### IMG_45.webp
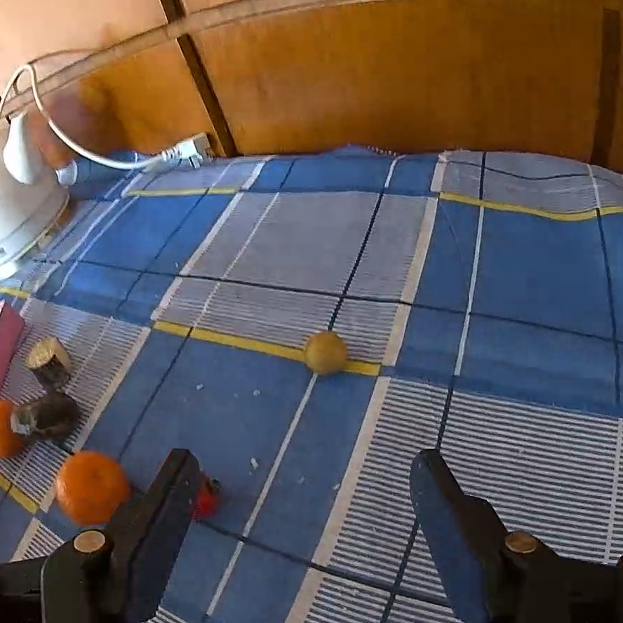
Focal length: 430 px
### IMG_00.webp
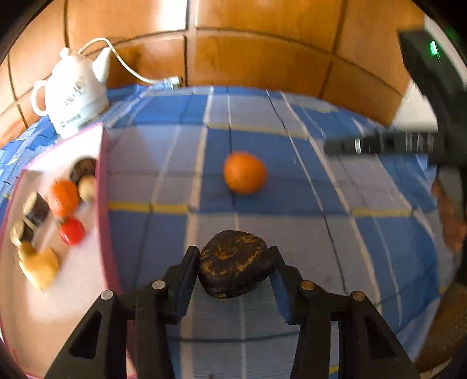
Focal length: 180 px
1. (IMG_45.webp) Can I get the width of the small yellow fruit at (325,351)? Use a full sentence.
A gripper closing on the small yellow fruit at (325,351) needs an opening of about 0.025 m.
